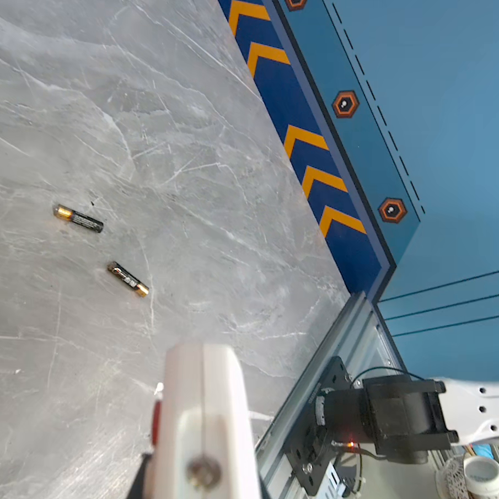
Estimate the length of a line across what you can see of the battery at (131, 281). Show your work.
Physical size ≈ 4.7 cm
Opposite edges: (108, 263), (148, 294)
Size in pixels = √((148 − 108)² + (294 − 263)²) = 51 px
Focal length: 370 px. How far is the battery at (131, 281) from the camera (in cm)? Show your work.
Depth = focal length × physical size ÷ size in pixels = 370 × 4.7 ÷ 51 = 34.1 cm
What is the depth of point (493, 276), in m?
0.613
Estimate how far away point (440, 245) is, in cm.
64.5
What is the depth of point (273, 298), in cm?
51.6
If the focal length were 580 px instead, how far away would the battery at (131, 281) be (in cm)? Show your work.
Depth = focal length × physical size ÷ size in pixels = 580 × 4.7 ÷ 51 = 53.5 cm
